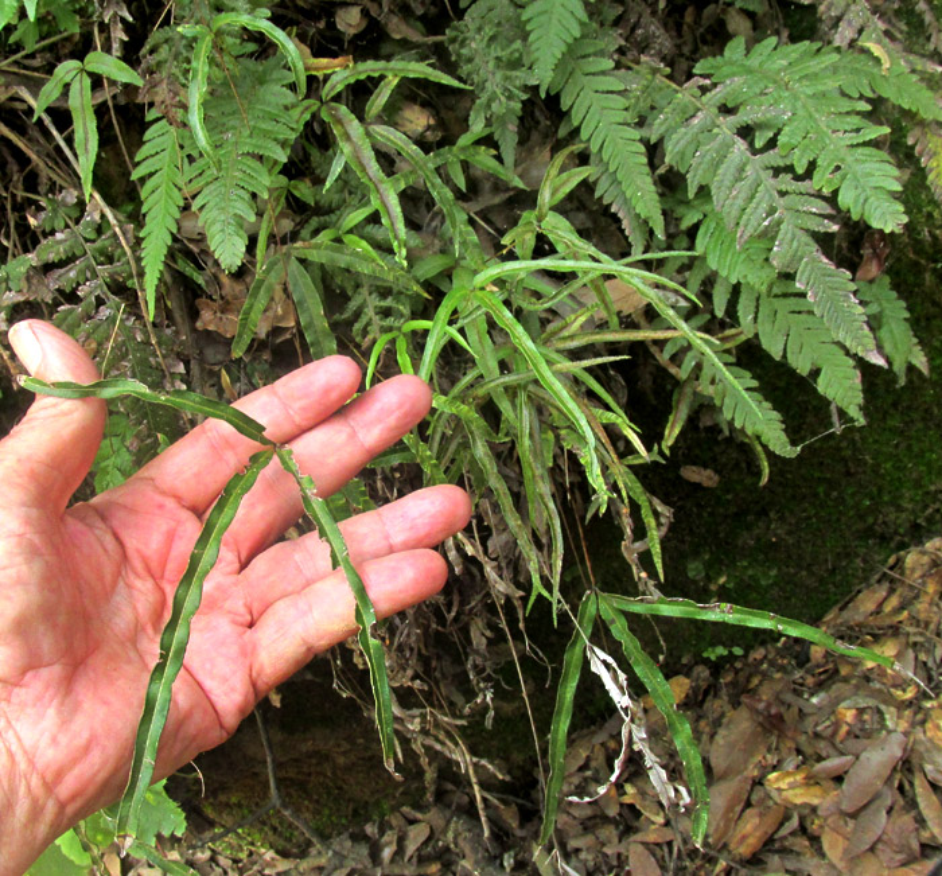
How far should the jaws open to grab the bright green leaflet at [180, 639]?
8 mm

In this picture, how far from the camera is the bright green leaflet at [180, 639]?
349 mm

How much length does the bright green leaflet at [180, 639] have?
124 mm

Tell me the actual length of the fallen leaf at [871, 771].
43 mm

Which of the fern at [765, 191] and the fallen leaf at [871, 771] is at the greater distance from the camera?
the fallen leaf

